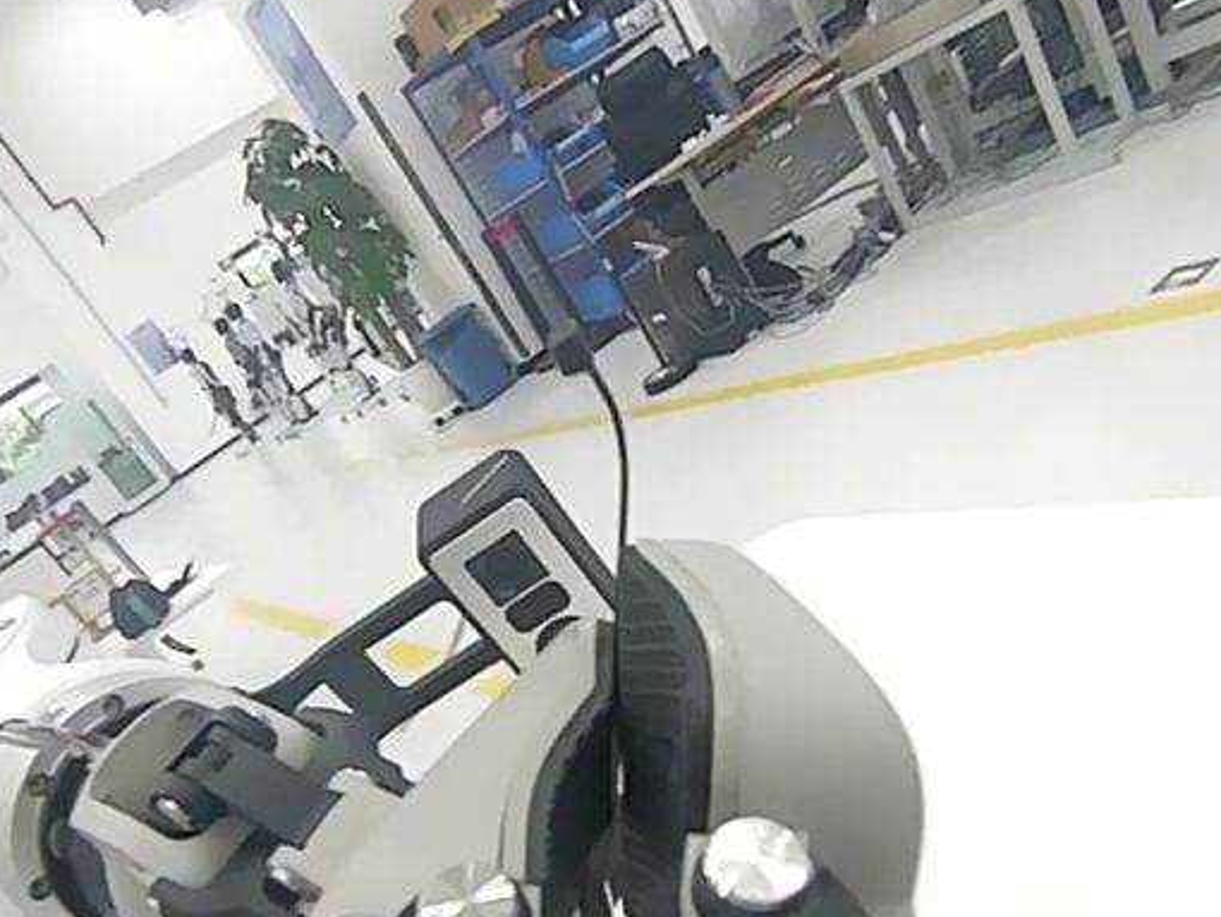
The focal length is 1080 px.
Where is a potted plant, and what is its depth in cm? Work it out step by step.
Pixel: (319, 214)
Endpoints: (251, 136), (420, 328)
Apparent span = √((420 - 251)² + (328 - 136)²) = 256 px
Actual span ≈ 125.7 cm
Depth = focal length · actual span / apparent span = 1080 · 125.7 / 256 = 530.3 cm
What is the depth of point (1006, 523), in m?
0.66
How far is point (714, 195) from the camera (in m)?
4.05
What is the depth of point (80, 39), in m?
6.28
